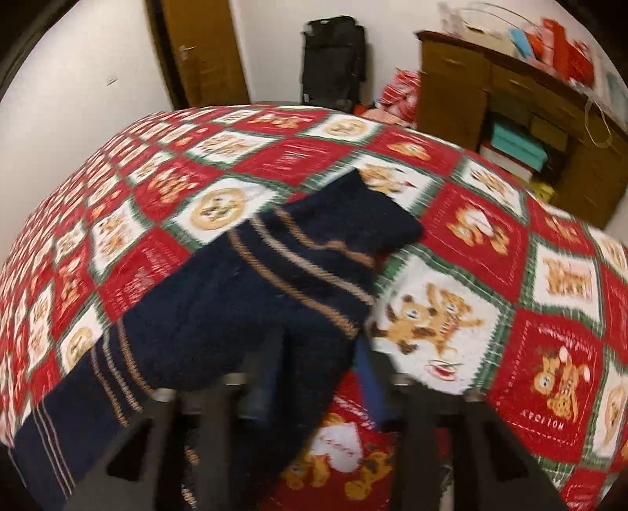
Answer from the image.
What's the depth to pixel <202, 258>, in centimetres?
roughly 16.1 centimetres
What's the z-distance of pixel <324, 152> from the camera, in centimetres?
roughly 24.7 centimetres
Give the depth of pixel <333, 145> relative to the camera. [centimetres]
roughly 25.6 centimetres
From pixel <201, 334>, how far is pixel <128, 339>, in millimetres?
roughly 65 millimetres
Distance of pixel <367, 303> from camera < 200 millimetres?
yes
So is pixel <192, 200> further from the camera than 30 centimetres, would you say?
no
